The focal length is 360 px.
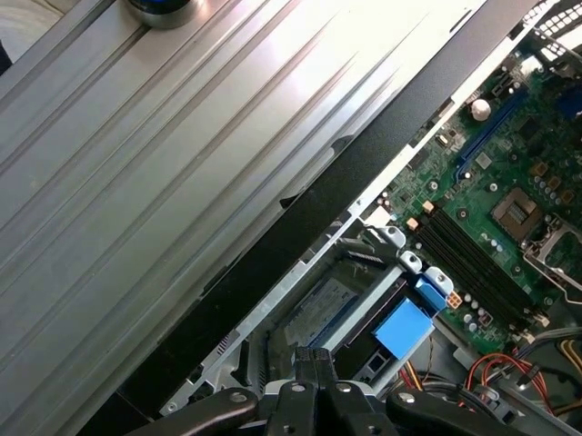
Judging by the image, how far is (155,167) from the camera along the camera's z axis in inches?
12.92

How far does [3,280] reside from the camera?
12.49 inches

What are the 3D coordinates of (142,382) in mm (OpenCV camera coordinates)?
(-65, 70, 155)

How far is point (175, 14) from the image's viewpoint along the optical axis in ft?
1.049

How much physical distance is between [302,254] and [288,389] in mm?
67

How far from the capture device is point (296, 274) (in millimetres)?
169

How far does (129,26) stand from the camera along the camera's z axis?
12.86 inches

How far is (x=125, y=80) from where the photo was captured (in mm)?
326

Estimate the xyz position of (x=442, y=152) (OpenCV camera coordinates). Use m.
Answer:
(0.140, -0.066, 0.332)

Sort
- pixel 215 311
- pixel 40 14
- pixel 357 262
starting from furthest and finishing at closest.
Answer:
pixel 40 14 → pixel 357 262 → pixel 215 311

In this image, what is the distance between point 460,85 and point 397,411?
148 millimetres

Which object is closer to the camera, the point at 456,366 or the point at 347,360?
the point at 347,360

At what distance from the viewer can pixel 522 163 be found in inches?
13.33

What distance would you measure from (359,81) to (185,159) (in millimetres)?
181

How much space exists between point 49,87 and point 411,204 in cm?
34.4

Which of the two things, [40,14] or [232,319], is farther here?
[40,14]

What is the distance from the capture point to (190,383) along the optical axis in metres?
0.163

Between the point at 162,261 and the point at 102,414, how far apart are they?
18.5 cm

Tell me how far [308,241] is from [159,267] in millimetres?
212

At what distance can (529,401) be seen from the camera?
0.925ft

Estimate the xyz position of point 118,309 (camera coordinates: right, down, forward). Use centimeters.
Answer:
(-15.7, 7.9, 32.5)

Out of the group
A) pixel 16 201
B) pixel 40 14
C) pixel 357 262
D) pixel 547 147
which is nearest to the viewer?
pixel 357 262

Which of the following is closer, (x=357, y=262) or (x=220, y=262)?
(x=357, y=262)
